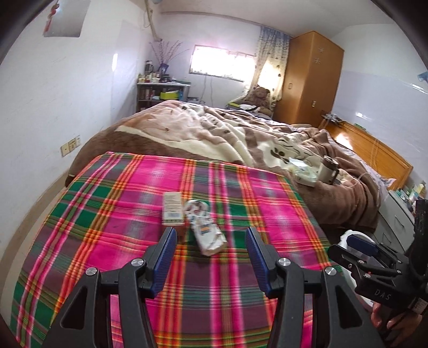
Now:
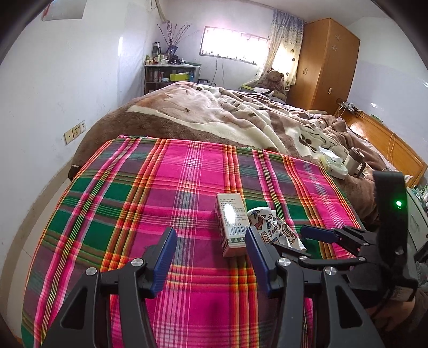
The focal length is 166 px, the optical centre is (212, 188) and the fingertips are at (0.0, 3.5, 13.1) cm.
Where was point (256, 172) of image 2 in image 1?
[207, 180]
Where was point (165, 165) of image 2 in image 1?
[137, 174]
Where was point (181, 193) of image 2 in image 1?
[144, 194]
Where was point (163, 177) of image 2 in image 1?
[134, 183]
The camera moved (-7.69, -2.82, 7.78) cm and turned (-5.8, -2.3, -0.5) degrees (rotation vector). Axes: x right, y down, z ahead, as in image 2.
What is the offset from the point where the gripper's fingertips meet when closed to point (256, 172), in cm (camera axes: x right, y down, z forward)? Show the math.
Same point in image 1: (207, 180)
Lens distortion: small
Without the rotation = (207, 180) rotated by (5.8, 2.3, 0.5) degrees = (214, 163)
Parallax in x = 214 - 256 = -42 px
Pixels from centre = 214 - 212 = 2 px
Depth = (focal length · move right - pixels from centre · move ahead) / parallax = (166 · (-7.69) - 2 · 7.78) / (-42) = (-1276.54 - 15.56) / (-42) = -1292.1 / (-42) = 30.8 cm
Right of the camera ≈ 8.3 cm
Down from the camera ≈ -3.1 cm
From the fingertips = (right, down, depth) - fingertips = (8.3, -3.1, 30.8) - (0.0, 3.5, 13.1) = (8.3, -6.6, 17.7) cm
Is that point where the fingertips would close? no
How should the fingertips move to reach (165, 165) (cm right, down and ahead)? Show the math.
Same point in image 1: (137, 174)
Lens distortion: too large to triangulate
Estimated depth ≈ 26.9 cm
Right of the camera ≈ -7.9 cm
Down from the camera ≈ -3.9 cm
From the fingertips = (right, down, depth) - fingertips = (-7.9, -3.9, 26.9) - (0.0, 3.5, 13.1) = (-7.9, -7.4, 13.8) cm
Is that point where the fingertips would close? no
